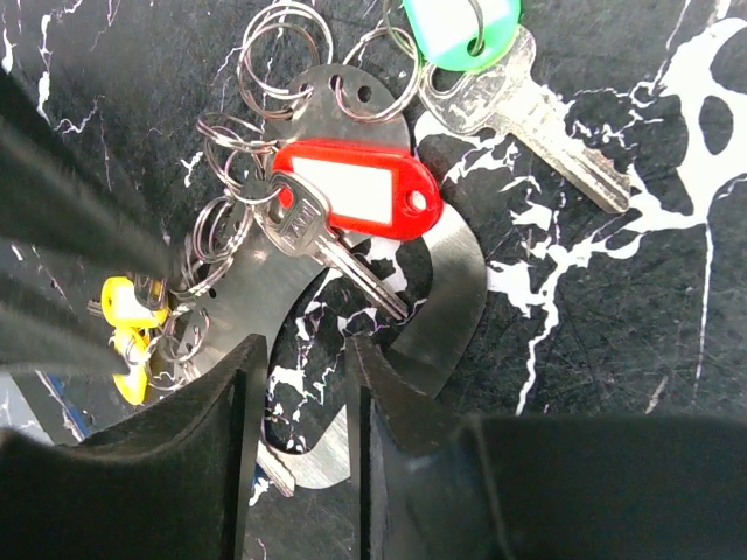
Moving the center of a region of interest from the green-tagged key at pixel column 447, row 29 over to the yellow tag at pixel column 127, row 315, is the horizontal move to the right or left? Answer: Left
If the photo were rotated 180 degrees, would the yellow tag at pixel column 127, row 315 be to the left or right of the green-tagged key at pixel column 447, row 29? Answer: Right
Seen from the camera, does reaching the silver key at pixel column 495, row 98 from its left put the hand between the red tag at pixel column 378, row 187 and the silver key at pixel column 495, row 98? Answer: Yes
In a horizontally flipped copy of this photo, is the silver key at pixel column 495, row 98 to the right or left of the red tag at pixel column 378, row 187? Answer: Left
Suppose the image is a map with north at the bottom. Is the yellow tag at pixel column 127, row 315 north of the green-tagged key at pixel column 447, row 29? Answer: Yes
